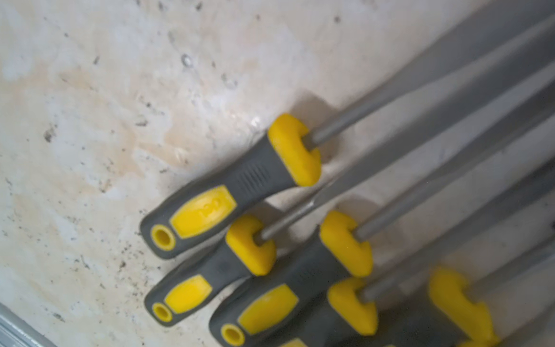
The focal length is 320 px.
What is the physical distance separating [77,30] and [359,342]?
11.1 cm

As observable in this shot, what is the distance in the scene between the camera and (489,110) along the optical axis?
0.064m

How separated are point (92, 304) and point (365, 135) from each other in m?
0.155

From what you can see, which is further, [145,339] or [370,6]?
[145,339]

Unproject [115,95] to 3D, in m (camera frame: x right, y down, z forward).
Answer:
(-0.049, -0.022, 0.097)

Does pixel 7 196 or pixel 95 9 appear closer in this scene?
pixel 95 9

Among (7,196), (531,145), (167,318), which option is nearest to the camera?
(531,145)

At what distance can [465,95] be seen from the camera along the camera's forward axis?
0.210 ft

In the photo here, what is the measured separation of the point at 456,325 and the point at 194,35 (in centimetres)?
8.9

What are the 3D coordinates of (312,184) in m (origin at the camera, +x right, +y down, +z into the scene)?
(0.008, 0.003, 0.077)

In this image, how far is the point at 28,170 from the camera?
130mm

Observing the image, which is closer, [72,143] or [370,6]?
[370,6]

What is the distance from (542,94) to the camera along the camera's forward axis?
0.195ft

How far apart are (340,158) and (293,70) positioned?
2.3cm

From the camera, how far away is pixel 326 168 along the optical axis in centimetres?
8.2

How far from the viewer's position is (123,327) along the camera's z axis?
6.21 inches

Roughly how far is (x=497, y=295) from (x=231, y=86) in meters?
0.083

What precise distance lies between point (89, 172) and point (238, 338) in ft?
0.250

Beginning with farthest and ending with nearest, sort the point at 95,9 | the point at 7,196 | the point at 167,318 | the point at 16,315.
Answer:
the point at 16,315 → the point at 7,196 → the point at 167,318 → the point at 95,9

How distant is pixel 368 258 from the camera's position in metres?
0.078

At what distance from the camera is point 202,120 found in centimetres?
9.0

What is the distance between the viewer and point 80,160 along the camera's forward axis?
4.57 inches

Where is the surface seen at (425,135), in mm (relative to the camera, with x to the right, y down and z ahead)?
(32, -8, 70)
